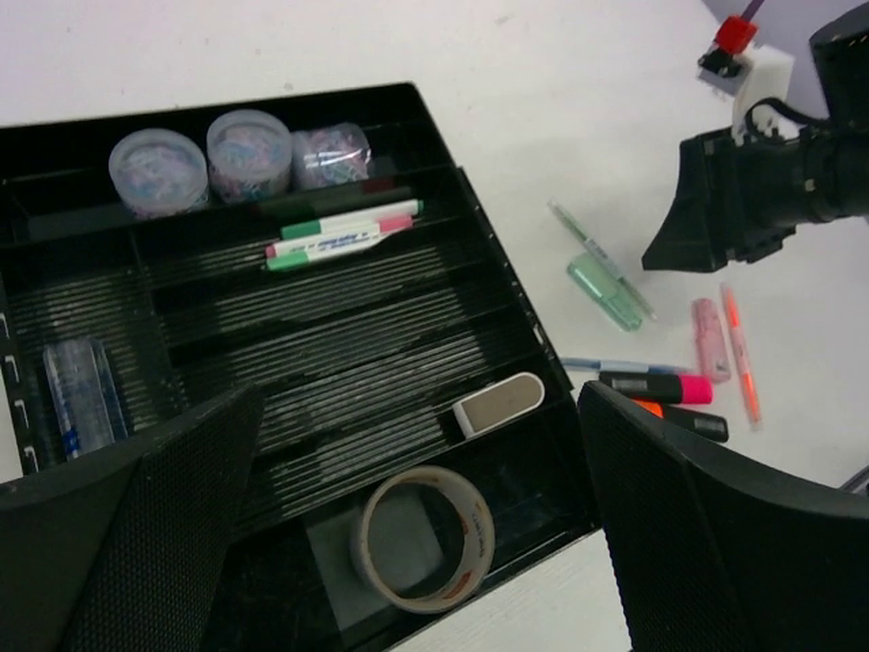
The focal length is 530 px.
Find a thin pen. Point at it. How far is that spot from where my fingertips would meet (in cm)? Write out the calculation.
Where the fingertips would meet: at (413, 417), depth ≈ 14.8 cm
Thin pen: at (739, 353), depth ≈ 51.2 cm
Forward = object depth − fingertip depth = 51.2 − 14.8 = 36.4 cm
Right of the fingertips ≈ 29.7 cm
Down from the fingertips ≈ -0.1 cm
Distance = √(forward² + right² + down²) = √(36.4² + 29.7² + (-0.1)²) = 47.0 cm
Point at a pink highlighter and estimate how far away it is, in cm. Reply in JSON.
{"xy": [664, 390], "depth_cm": 45.3}
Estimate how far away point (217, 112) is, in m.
0.390
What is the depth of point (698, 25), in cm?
72.5
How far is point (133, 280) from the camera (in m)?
0.366
